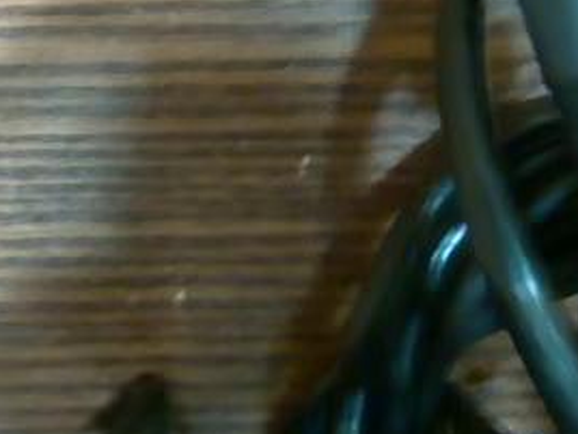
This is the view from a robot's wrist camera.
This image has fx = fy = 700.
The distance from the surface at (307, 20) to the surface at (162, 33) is 0.7 inches.
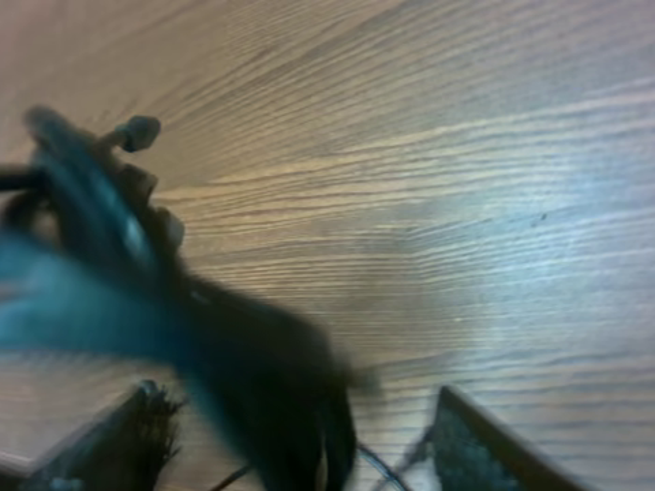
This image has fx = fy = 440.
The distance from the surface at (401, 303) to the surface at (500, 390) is 3.4 inches.
